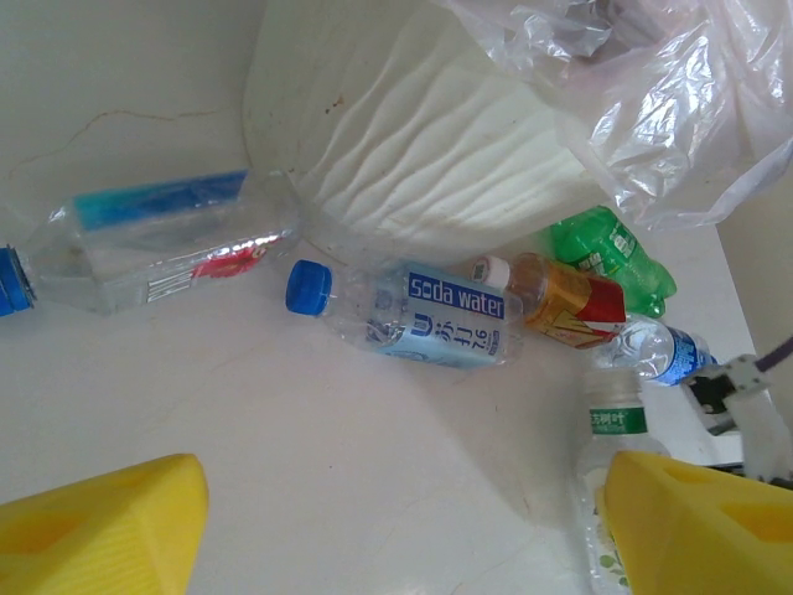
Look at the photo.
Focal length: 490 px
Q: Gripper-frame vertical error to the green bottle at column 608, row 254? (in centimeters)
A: down: 7.6cm
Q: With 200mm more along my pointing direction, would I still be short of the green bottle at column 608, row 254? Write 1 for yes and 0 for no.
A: 1
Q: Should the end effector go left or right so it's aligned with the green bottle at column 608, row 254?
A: right
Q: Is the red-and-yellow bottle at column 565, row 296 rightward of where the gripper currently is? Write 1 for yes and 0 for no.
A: 1
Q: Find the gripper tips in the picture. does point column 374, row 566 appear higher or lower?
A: lower
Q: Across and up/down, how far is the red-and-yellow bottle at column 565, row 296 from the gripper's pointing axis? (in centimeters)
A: right: 12.4cm and down: 8.7cm
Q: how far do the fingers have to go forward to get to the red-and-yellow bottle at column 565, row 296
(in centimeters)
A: 26.3cm
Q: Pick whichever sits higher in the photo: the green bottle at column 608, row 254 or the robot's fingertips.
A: the green bottle at column 608, row 254
